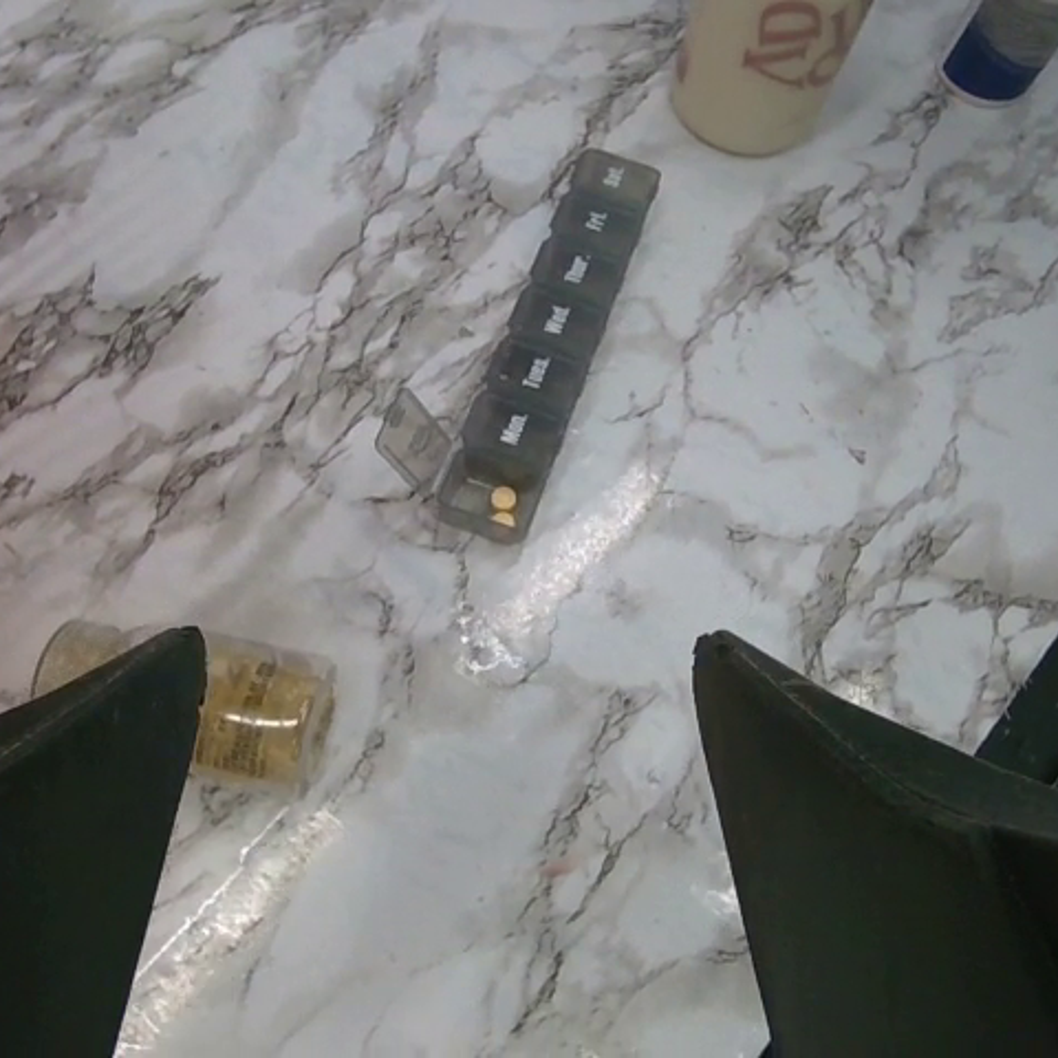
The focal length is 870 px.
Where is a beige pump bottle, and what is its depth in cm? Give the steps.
Pixel: (759, 60)
Edge pixels: (677, 78), (834, 78)
Size in pixels = 834 − 677 = 157 px
Physical size ≈ 7.3 cm
Depth = focal length × physical size ÷ size in pixels = 870 × 7.3 ÷ 157 = 40.5 cm
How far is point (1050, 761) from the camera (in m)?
0.337
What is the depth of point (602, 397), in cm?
38.5
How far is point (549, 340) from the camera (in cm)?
36.7
